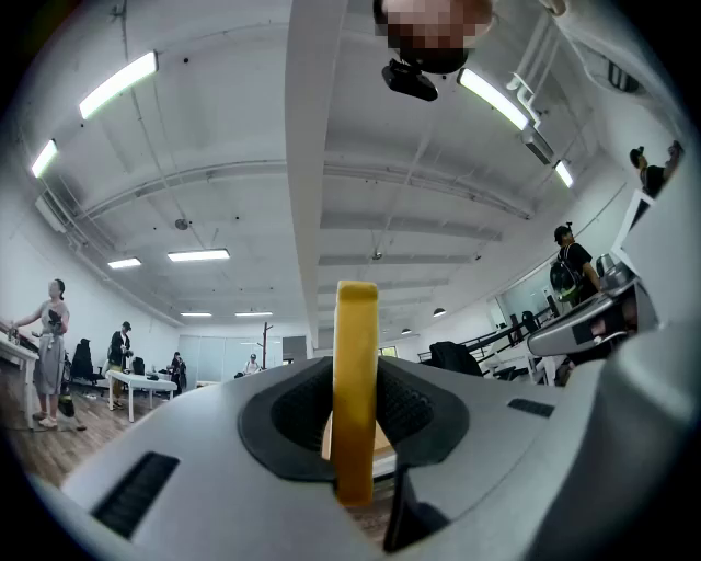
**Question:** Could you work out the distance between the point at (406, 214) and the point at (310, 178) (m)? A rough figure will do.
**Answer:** 2.83 metres

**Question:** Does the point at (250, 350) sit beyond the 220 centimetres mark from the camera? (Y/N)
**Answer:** Y

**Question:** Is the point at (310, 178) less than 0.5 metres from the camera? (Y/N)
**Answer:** N

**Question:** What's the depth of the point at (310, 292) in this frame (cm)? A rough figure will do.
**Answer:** 234 centimetres

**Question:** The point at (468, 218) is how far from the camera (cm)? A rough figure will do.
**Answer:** 353 centimetres

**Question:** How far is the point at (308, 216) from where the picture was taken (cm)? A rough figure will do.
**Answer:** 120 centimetres

